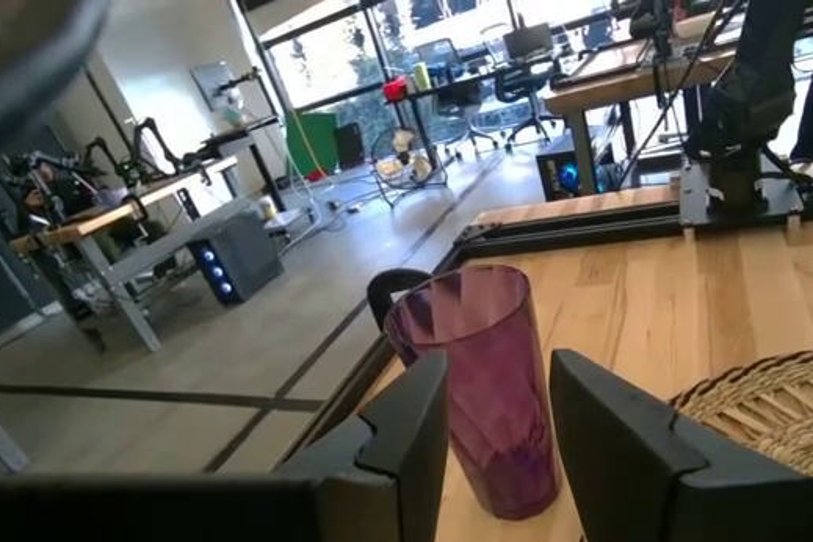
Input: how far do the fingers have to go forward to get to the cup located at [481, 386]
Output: 15.1 centimeters from the fingertips.
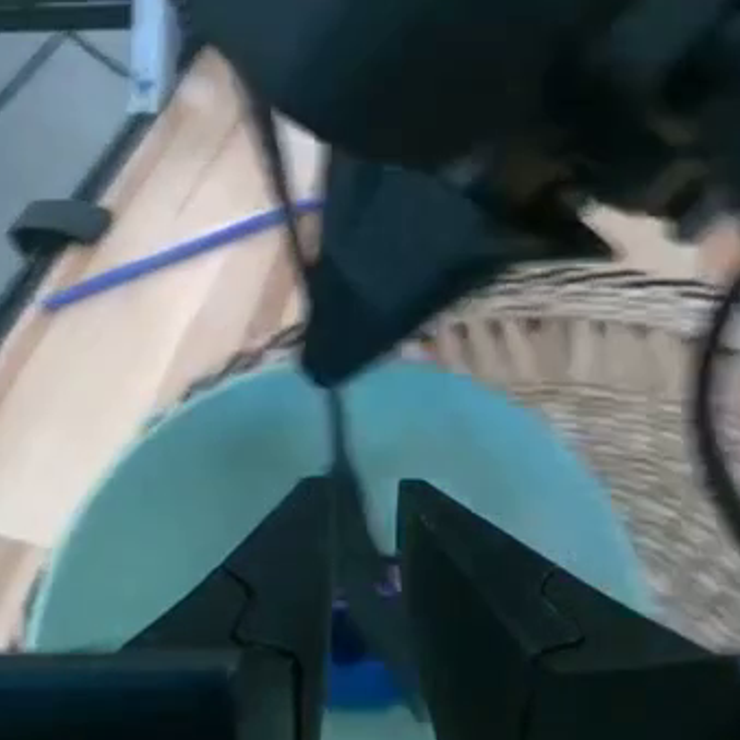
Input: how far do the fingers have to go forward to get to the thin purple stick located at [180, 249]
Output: 28.7 centimeters from the fingertips.
